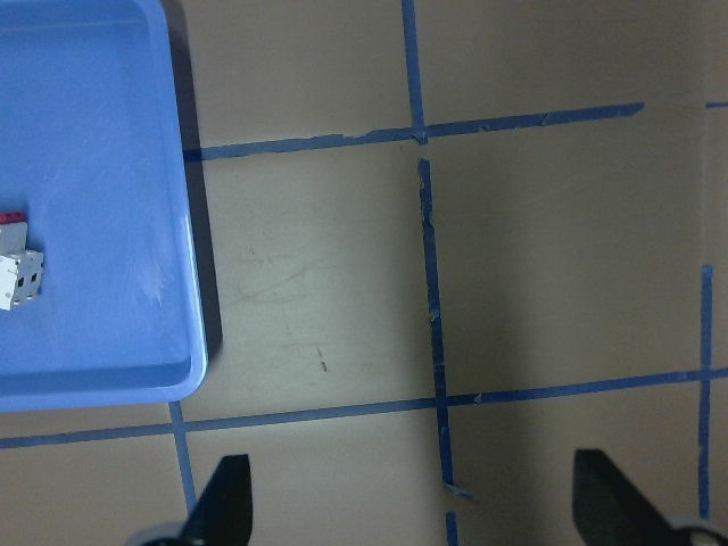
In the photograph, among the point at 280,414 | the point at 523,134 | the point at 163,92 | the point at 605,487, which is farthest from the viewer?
the point at 280,414

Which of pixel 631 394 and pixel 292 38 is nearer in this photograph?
pixel 292 38

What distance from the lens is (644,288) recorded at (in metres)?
0.462

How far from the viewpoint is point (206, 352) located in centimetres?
43.9

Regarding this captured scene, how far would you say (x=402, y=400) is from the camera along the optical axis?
47.9cm

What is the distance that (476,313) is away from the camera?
464 millimetres

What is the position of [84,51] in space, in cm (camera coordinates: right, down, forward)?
(-22.5, -17.8, 41.9)

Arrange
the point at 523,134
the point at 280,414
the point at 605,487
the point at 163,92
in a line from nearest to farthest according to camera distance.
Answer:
1. the point at 605,487
2. the point at 163,92
3. the point at 523,134
4. the point at 280,414

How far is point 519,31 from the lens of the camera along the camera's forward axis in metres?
0.421

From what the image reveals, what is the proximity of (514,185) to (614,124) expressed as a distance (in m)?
0.095

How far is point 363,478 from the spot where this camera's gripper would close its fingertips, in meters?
0.358

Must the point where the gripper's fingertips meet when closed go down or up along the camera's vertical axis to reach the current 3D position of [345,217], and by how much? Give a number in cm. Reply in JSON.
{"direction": "up", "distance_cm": 10.6}

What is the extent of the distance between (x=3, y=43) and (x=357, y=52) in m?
0.282

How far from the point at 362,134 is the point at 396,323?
0.164 m

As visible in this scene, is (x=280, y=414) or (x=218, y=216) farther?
(x=280, y=414)

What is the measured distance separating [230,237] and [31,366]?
21.5cm

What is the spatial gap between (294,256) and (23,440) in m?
0.305

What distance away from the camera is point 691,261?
0.458 meters

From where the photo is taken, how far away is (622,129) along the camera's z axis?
436mm

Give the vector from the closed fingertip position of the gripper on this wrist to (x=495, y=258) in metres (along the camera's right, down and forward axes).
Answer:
(0.098, -0.071, 0.295)

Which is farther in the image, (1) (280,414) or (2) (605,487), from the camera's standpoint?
(1) (280,414)

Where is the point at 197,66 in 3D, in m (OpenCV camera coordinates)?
(-0.136, -0.167, 0.423)

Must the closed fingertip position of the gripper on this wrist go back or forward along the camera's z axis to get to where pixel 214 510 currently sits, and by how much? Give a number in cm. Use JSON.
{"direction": "back", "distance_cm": 4.4}

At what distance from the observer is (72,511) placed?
0.496 m

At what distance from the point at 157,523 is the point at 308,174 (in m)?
0.358

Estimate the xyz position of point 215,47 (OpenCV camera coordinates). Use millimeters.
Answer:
(-121, -182, 420)

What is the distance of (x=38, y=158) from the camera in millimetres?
435
